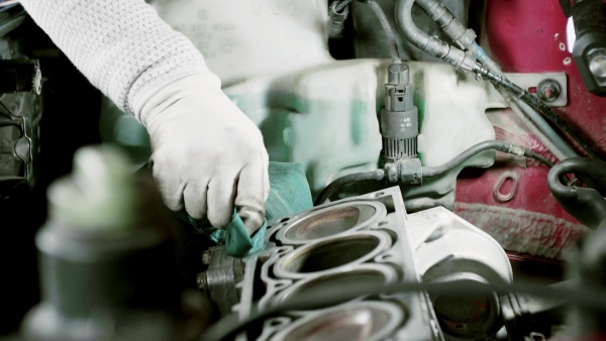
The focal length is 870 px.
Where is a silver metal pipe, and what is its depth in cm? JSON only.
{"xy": [528, 113], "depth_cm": 89.9}
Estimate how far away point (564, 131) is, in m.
0.893
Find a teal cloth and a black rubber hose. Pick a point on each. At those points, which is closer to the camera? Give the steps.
Teal cloth: pixel (276, 208), depth ≈ 80.6 cm
Black rubber hose: pixel (483, 148), depth ≈ 89.4 cm
Comparison: 80.6 < 89.4
Answer: teal cloth
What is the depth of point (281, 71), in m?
0.935
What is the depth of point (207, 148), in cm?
74.0
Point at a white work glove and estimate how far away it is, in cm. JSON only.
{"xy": [206, 153], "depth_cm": 73.9}
